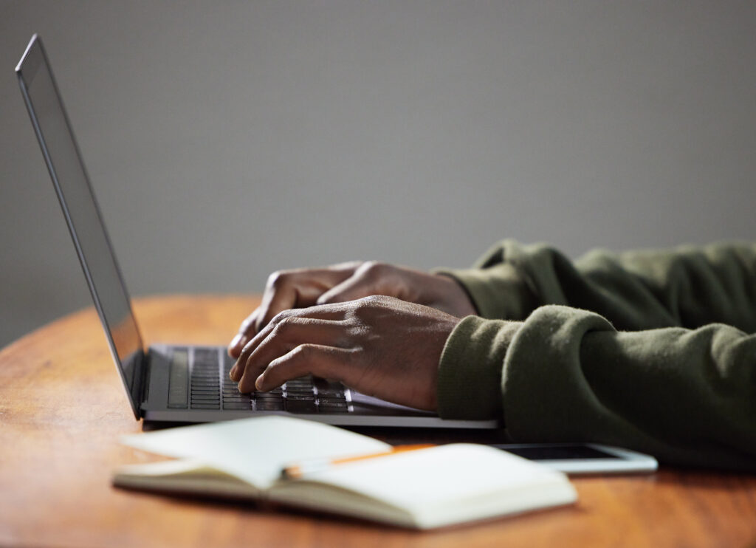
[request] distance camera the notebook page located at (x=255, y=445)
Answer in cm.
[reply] 68.9 cm
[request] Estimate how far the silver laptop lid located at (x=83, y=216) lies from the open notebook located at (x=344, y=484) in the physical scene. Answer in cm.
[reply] 38.5 cm
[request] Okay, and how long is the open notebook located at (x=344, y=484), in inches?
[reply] 9.5 in
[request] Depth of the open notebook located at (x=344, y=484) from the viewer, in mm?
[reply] 647 mm
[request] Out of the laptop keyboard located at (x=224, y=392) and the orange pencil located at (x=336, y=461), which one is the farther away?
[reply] the laptop keyboard
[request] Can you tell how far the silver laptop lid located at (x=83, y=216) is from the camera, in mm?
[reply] 940 mm
